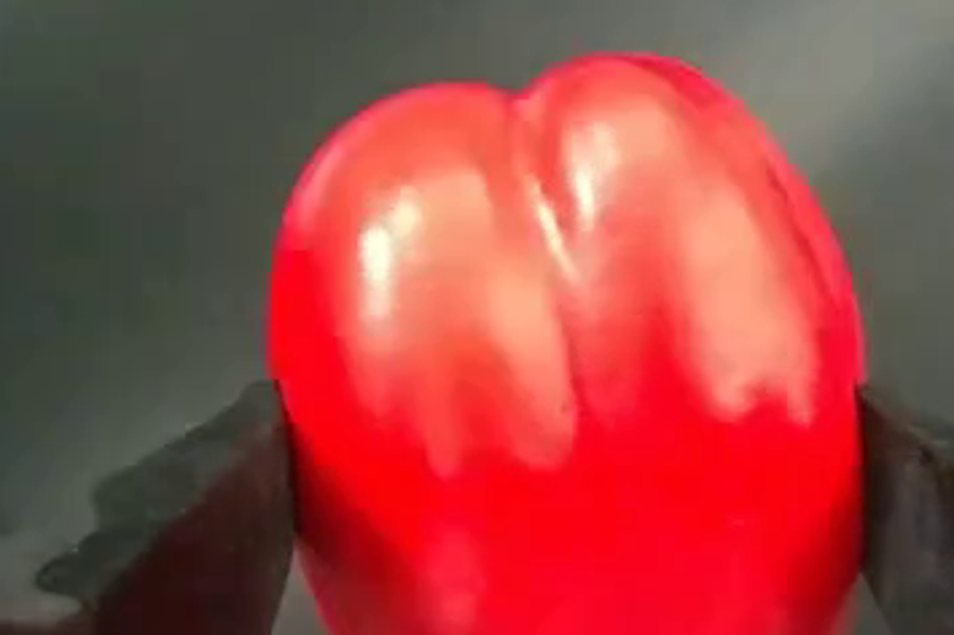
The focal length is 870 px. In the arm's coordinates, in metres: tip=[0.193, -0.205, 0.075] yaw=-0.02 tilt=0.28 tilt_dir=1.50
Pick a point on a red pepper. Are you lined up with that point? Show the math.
Red pepper: at (565, 396)
Going straight down, the gripper lands at: (574, 421)
Error right in the picture ≈ -0.003 m
Error up in the picture ≈ 0.008 m
Picture right, in the arm's axes = (cos(yaw), sin(yaw)) = (cos(-0.02), sin(-0.02)) = (1.000, -0.020)
Picture up, in the arm's axes = (-sin(yaw), cos(yaw)) = (0.020, 1.000)
Move = error right × picture right + error up × picture up = -0.003 × (1.000, -0.020) + 0.008 × (0.020, 1.000) = (-0.003, 0.008) m
Goal = tip + move = (0.193, -0.205) + (-0.003, 0.008) = (0.190, -0.197) m
Distance to move = √((-0.003)² + 0.008²) = 0.009 m
Lined up (within 0.02 m)? 0.009 < 0.02, so yes
